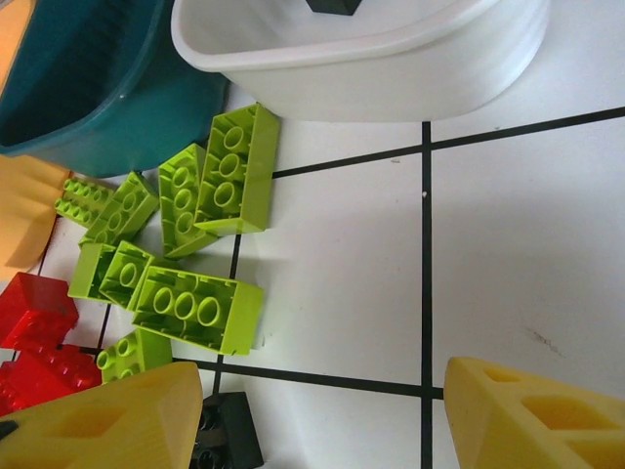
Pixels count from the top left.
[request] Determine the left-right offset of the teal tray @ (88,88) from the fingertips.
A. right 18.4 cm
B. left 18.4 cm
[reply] B
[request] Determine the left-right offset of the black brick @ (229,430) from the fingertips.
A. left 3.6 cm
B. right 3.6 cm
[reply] A
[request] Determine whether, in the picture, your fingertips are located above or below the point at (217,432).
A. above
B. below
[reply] A
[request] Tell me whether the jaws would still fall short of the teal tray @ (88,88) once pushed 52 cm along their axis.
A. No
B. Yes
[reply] A
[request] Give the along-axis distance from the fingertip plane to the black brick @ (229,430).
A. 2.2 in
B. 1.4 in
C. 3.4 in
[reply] B
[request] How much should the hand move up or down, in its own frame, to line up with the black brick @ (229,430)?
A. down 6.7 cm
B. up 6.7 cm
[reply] A
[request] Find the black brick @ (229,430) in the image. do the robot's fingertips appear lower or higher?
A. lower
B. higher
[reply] B
